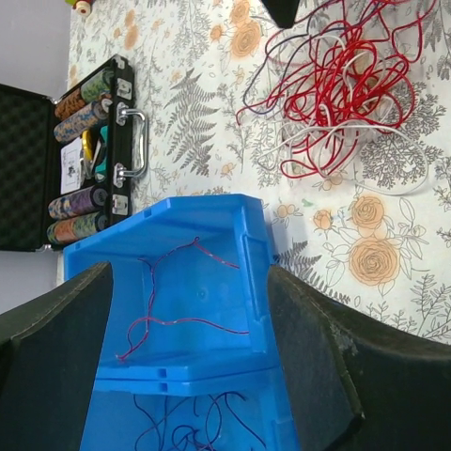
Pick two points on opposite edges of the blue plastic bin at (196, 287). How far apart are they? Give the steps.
Real span ~ 15.0 cm
Edges: (158, 202), (187, 381)
Apparent span = sqrt((187 - 158)**2 + (381 - 202)**2) = 181 px
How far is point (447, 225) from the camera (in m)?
0.267
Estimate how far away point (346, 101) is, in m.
0.317
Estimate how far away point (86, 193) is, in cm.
56.7
